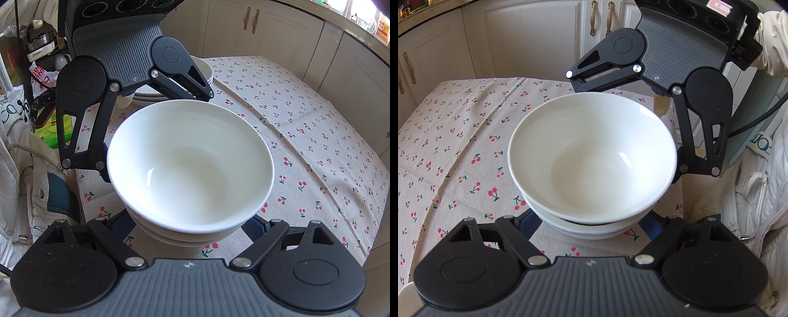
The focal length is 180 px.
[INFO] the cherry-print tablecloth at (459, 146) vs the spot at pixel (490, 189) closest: The spot at pixel (490, 189).
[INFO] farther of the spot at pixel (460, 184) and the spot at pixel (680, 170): The spot at pixel (460, 184).
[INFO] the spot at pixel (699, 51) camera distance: 10 centimeters.
